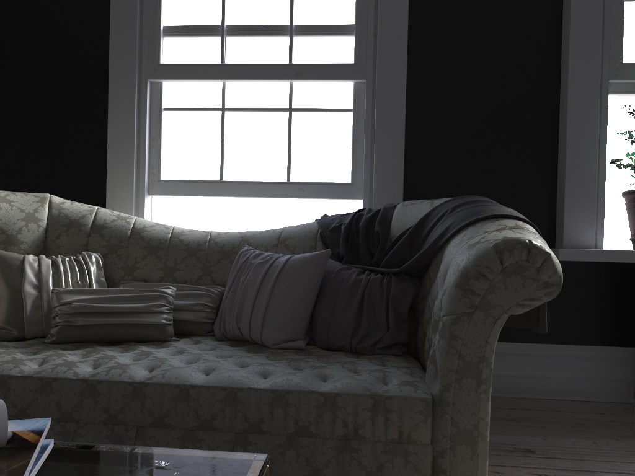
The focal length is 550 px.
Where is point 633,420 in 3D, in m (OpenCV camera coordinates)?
(1.69, 0.92, 2.94)

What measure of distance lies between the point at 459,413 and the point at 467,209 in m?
0.85

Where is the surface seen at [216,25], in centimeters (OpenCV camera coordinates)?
(-63, -139, 343)

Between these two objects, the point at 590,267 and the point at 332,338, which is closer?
the point at 332,338

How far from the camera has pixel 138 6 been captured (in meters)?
3.42

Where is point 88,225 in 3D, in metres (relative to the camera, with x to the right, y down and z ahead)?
(-1.20, -0.12, 2.88)

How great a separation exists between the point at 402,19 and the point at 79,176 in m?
2.27

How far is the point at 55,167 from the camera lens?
11.9 ft

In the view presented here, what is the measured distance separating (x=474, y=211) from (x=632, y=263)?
1.72 m

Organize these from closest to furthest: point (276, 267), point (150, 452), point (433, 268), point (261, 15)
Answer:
point (150, 452)
point (433, 268)
point (276, 267)
point (261, 15)

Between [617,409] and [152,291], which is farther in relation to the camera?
[617,409]

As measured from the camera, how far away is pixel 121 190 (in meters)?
3.43

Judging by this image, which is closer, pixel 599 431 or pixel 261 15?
pixel 599 431

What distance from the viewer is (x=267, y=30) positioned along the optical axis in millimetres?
3399

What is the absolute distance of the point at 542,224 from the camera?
3.35 meters

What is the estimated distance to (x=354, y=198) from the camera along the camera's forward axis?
11.1 feet

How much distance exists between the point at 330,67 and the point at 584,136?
60.7 inches

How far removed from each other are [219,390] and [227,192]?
1.82 metres

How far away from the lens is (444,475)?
69.6 inches

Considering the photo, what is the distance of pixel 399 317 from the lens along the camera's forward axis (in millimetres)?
2331

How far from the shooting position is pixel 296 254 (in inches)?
109

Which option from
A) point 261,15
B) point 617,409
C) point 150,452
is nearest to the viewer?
point 150,452

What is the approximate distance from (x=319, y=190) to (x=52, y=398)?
198 centimetres
